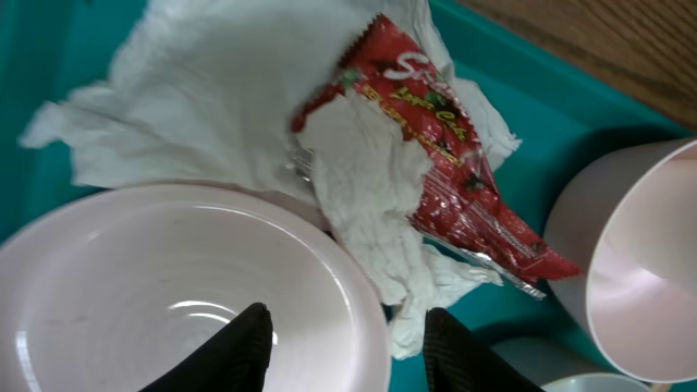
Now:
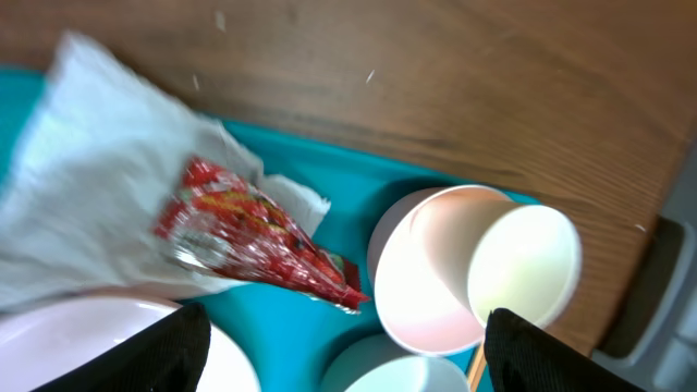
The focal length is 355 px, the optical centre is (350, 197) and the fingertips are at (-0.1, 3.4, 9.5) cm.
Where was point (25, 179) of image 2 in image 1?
[157, 24]
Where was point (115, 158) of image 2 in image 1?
[277, 17]
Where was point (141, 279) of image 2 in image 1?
[269, 185]
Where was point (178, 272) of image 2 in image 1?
[307, 188]
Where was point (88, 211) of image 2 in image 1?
[230, 81]
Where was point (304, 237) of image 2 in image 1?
[488, 173]
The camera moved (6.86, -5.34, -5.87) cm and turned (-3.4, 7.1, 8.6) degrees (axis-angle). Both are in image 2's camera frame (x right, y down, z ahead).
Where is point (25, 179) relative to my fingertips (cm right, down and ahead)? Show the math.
Same point in image 1: (157, 24)
Lens distortion: small
Corrected for the turn = (157, 24) rotated by (3.4, -7.1, -8.6) degrees = (59, 19)
Parallax in y = 19 − 179 = -160 px
Pixels from centre = 19 − 197 = -178 px
Depth = (focal length × move down − pixels from centre × move ahead) ÷ parallax = (355 × (-5.34) − (-178) × (-5.87)) ÷ (-160) = (-1895.7 − 1044.86) ÷ (-160) = -2940.56 ÷ (-160) = 18.4 cm
Right of the camera ≈ -17.1 cm
Down from the camera ≈ -1.0 cm
From the fingertips = (right, down, depth) − fingertips = (-17.1, -1.0, 18.4) − (-0.1, 3.4, 9.5) = (-17.0, -4.4, 8.9) cm
Between the fingers? no
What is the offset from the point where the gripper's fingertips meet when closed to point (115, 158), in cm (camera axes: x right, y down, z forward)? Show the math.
Same point in image 1: (277, 17)
Lens distortion: small
Corrected for the turn = (277, 17) rotated by (3.4, -7.1, -8.6) degrees = (196, -1)
Parallax in y = -1 − 158 = -159 px
Pixels from centre = -1 − 197 = -198 px
Depth = (focal length × move down − pixels from centre × move ahead) ÷ parallax = (355 × (-5.34) − (-198) × (-5.87)) ÷ (-159) = (-1895.7 − 1162.26) ÷ (-159) = -3057.96 ÷ (-159) = 19.2 cm
Right of the camera = (x − centre x) × depth ÷ focal length = (115 − 350) × 19.2 ÷ 355 = -12.7 cm
Down from the camera = (y − centre y) × depth ÷ focal length = (158 − 197) × 19.2 ÷ 355 = -2.1 cm
From the fingertips = (right, down, depth) − fingertips = (-12.7, -2.1, 19.2) − (-0.1, 3.4, 9.5) = (-12.6, -5.5, 9.7) cm
Between the fingers? no
